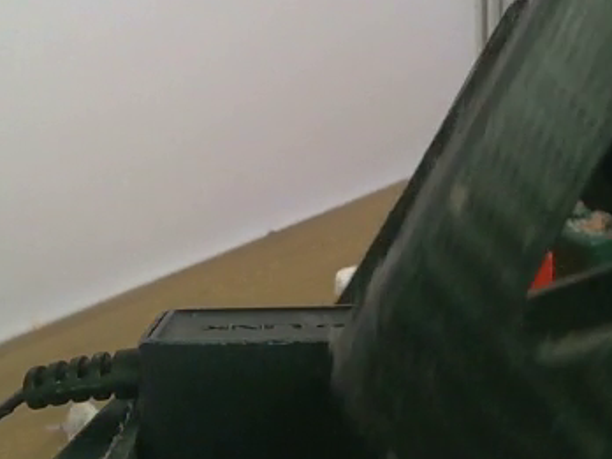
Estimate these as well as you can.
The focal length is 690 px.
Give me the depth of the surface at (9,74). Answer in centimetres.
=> approx. 56.2 centimetres
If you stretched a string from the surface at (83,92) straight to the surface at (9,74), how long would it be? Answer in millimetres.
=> approx. 65 millimetres
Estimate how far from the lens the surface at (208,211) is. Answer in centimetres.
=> approx. 72.4 centimetres
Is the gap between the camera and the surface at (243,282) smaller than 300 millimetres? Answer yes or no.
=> no
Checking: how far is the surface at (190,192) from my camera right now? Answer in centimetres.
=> approx. 70.5 centimetres
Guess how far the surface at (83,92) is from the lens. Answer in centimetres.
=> approx. 60.6 centimetres
